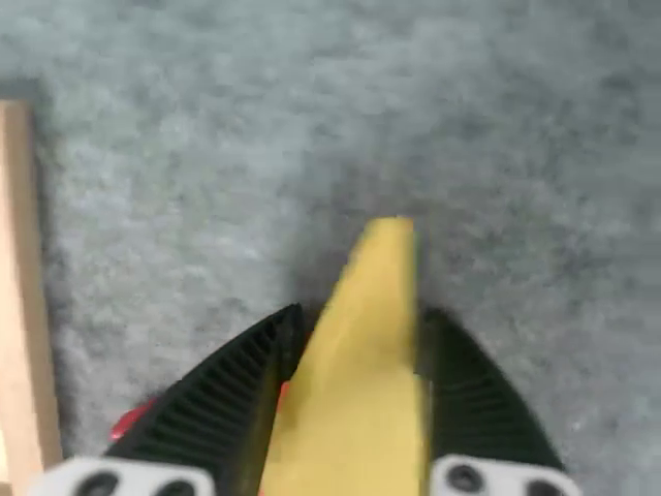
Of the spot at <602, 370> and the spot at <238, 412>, the spot at <602, 370> is lower.
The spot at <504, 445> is 0.04 metres above the tabletop.
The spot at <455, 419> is 0.04 metres above the tabletop.
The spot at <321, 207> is 0.00 metres above the tabletop.
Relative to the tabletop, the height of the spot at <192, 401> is 0.03 metres.
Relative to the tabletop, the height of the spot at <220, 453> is 0.04 metres.
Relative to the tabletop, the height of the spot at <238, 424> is 0.04 metres.
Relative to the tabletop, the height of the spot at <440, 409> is 0.03 metres.
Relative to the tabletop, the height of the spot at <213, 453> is 0.04 metres.
